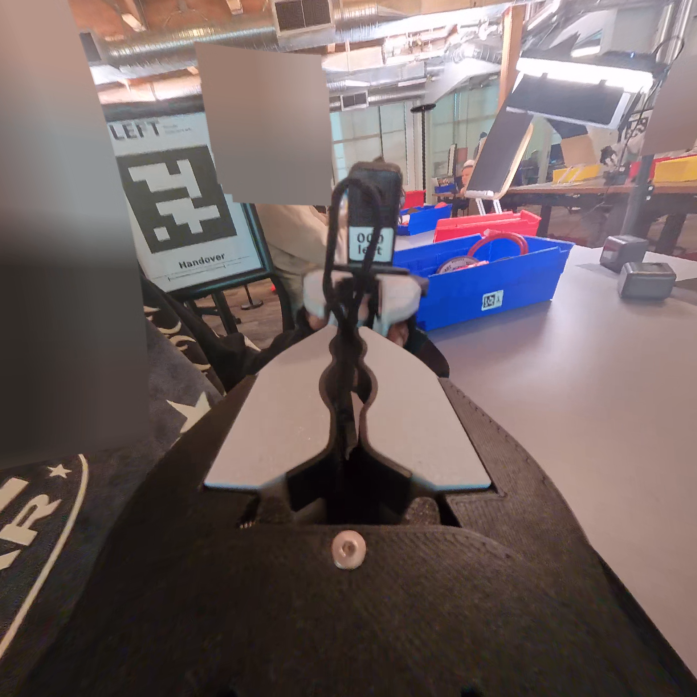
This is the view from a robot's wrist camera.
i need the depth for pixel (222,415)
Say it as you would aloud. Answer: eight centimetres
How far from the camera would you say pixel (149,97) is? Say it as you would aloud. Answer: four hundred twenty-three centimetres
Tell me if pixel (593,461) is nearer to the camera than 20 centimetres. Write 1 for yes and 0 for no. Answer: 0
What distance is there between pixel (105,672) and pixel (222,415)? Say it as you would aloud. Answer: five centimetres
